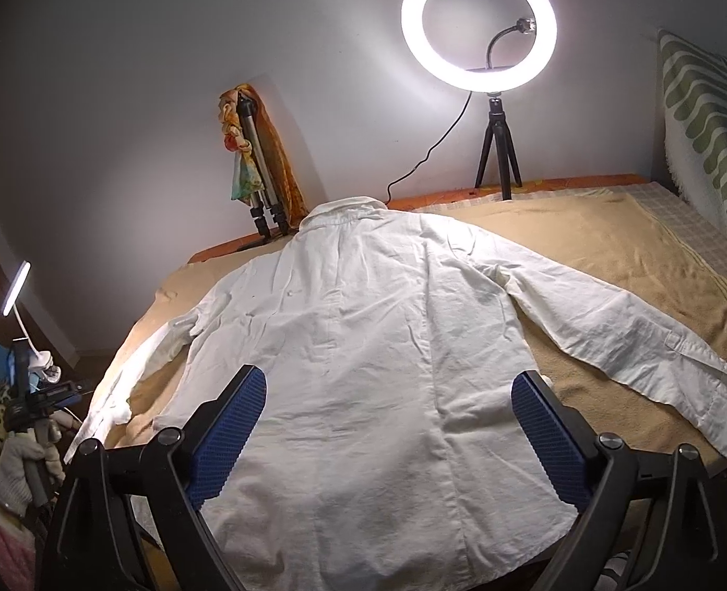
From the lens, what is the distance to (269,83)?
1.617 ft

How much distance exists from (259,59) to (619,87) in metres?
0.76

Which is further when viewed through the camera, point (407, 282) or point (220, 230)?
point (220, 230)

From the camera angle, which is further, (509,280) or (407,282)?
(407,282)

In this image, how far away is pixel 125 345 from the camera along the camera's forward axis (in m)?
0.48

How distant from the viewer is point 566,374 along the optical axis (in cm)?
24.7

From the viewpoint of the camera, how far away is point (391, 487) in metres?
0.22

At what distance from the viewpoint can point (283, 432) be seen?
281mm

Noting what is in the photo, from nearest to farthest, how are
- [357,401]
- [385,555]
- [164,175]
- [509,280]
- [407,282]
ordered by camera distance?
[385,555], [357,401], [509,280], [407,282], [164,175]

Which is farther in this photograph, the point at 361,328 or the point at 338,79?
the point at 338,79

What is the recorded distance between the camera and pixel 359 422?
0.27 metres

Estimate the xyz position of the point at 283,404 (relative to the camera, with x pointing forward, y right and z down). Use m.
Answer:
(0.307, -0.083, 0.112)

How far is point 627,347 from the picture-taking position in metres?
0.23

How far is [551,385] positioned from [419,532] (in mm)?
160

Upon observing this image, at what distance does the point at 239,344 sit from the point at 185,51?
597mm

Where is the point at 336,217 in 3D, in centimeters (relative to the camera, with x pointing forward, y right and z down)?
(55.6, -4.9, -13.8)

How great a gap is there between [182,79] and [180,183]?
24.6 cm

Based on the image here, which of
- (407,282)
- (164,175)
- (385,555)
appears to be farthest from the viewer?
(164,175)

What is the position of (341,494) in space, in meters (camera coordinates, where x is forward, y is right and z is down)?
(0.222, -0.020, 0.161)

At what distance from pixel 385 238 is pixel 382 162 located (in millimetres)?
195

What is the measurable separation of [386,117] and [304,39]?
0.22 metres

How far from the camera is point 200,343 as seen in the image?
41.1 centimetres

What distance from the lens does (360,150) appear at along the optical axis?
0.58 m
